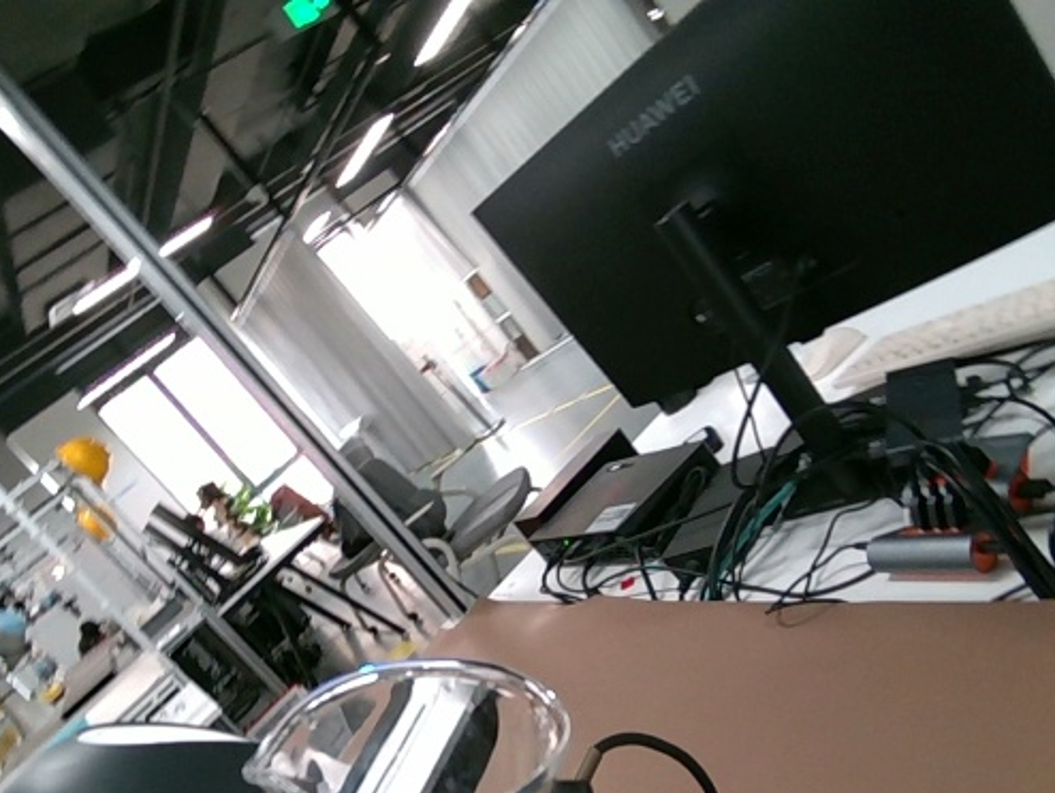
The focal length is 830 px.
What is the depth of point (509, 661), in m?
1.029
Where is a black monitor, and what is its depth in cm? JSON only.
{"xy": [855, 148], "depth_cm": 69.9}
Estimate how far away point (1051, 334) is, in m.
0.792
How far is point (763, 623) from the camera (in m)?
0.726
